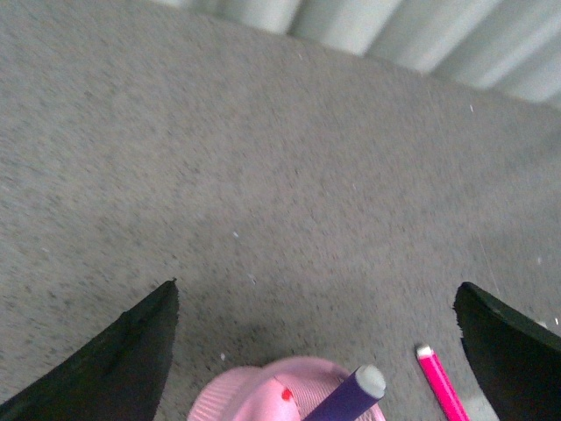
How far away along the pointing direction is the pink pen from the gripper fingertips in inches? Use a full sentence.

The approach depth from the fingertips to the pink pen is about 4.9 inches.

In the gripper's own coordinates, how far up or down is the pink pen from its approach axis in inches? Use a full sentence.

The vertical component of the pink pen's offset from the gripper axis, in the wrist image, is 7.8 inches down.

